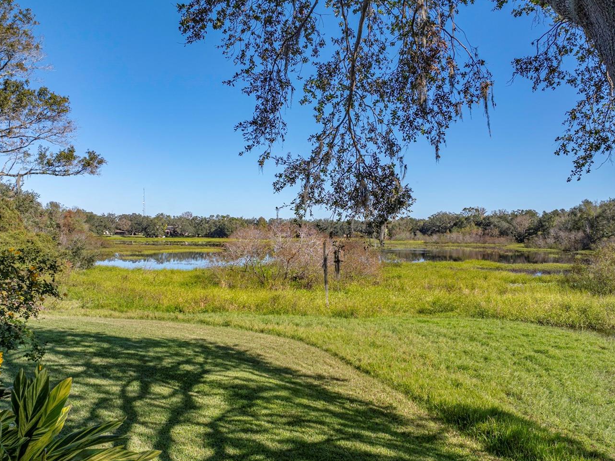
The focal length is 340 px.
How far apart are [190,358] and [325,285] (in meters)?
7.36

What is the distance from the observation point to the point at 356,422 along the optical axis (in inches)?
153

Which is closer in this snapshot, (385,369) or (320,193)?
(320,193)

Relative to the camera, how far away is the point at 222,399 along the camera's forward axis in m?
4.06

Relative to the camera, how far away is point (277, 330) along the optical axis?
9.09 m

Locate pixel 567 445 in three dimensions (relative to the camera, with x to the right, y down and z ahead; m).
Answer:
(3.04, 2.52, 3.70)

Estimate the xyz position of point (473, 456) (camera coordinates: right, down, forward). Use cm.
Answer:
(174, 236, 336)

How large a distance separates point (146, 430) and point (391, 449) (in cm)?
230

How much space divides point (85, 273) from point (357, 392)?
79.1ft

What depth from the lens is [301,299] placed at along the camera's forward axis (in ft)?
44.3

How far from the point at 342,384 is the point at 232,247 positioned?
50.4 feet

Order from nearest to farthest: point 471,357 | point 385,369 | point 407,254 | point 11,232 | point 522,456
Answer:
point 522,456
point 385,369
point 471,357
point 11,232
point 407,254

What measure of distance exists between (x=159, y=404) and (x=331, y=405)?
2.06 meters

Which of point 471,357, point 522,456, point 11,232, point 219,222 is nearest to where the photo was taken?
point 522,456

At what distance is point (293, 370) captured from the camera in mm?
5888

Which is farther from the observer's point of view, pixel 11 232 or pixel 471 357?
pixel 11 232

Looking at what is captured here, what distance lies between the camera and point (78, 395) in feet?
12.1

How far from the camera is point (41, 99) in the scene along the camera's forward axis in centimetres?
984

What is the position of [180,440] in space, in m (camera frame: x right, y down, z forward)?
(-1.11, 1.85, 3.01)

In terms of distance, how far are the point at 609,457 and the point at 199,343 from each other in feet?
21.7

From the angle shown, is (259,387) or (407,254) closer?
(259,387)

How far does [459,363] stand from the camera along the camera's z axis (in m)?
6.73

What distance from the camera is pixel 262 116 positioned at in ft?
16.3
